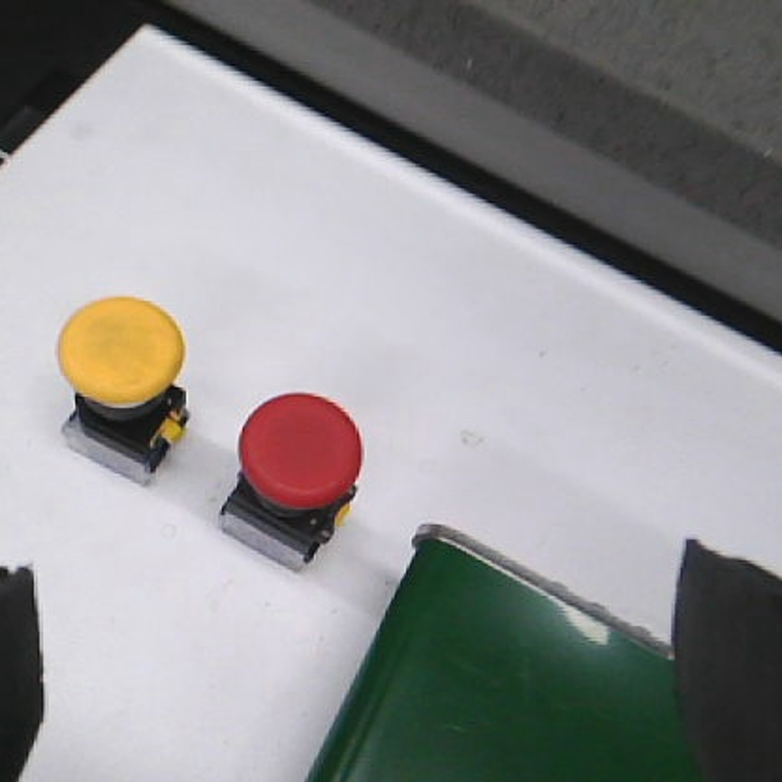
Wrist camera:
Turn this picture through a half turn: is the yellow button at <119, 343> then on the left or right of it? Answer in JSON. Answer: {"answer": "right"}
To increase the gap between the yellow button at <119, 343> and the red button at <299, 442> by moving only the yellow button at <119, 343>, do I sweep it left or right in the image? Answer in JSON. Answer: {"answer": "left"}
